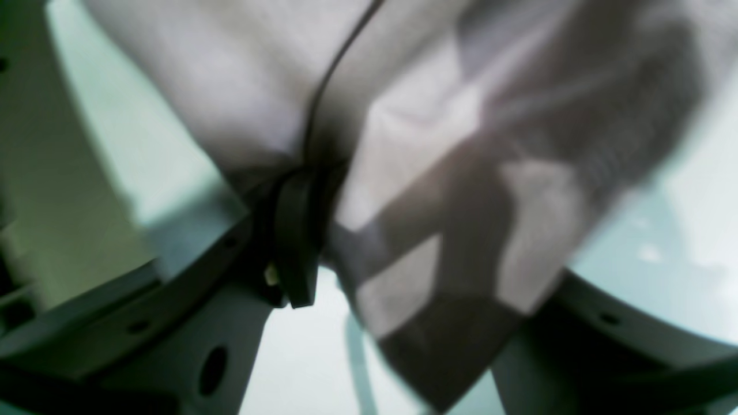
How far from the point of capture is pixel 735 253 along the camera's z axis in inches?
4.10
